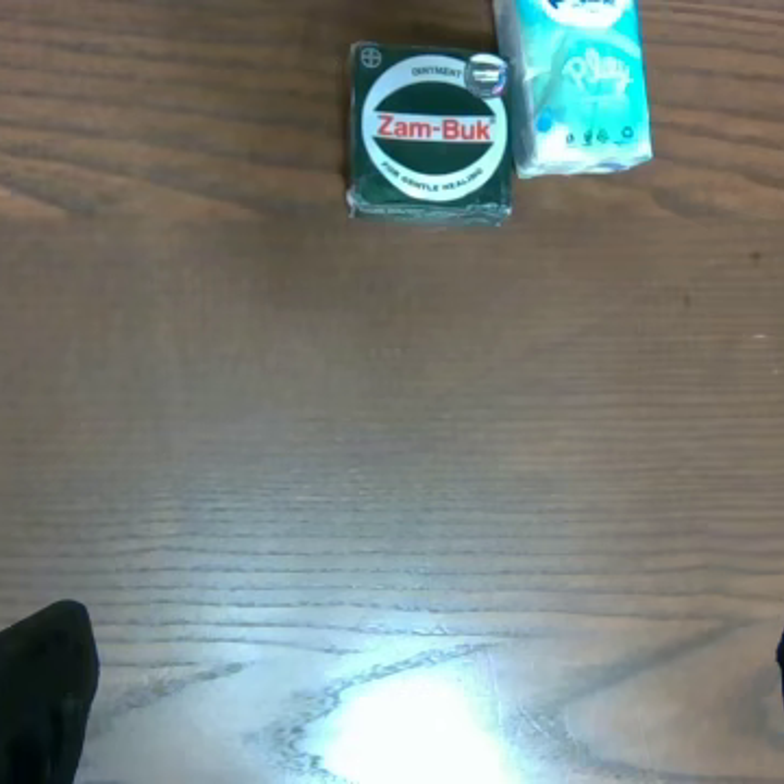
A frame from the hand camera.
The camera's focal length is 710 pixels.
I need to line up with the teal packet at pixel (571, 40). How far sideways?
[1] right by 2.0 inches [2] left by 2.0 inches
1

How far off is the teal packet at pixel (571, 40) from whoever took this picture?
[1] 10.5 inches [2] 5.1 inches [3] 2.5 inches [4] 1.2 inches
1

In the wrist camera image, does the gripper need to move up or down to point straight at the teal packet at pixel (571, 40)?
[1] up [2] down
1

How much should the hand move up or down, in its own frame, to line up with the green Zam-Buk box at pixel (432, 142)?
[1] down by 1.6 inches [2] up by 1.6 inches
2

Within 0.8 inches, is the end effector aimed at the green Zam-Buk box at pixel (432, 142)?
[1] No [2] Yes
1

